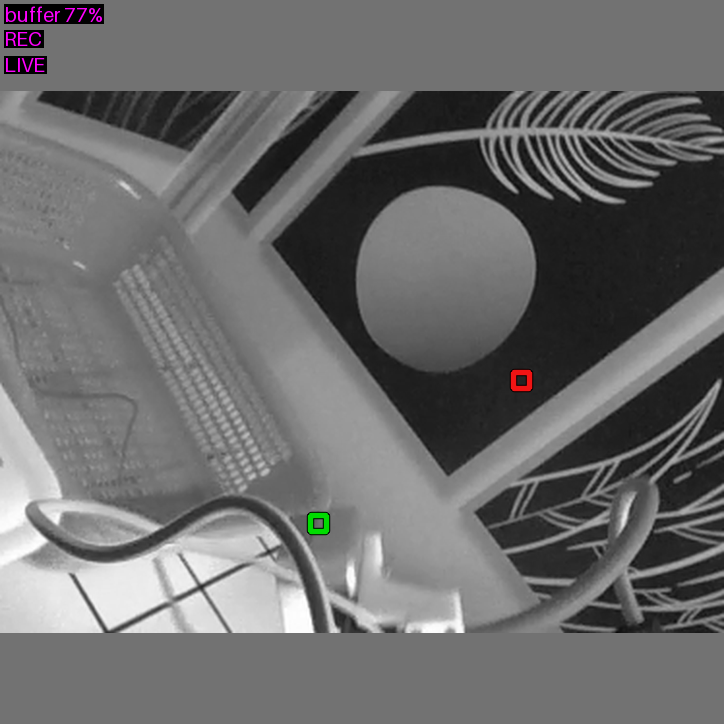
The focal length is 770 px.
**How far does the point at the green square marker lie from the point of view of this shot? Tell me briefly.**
The depth is 0.239 m.

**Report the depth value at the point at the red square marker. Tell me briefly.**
It's 0.722 m away.

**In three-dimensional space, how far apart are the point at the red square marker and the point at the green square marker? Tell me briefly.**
About 0.511 m.

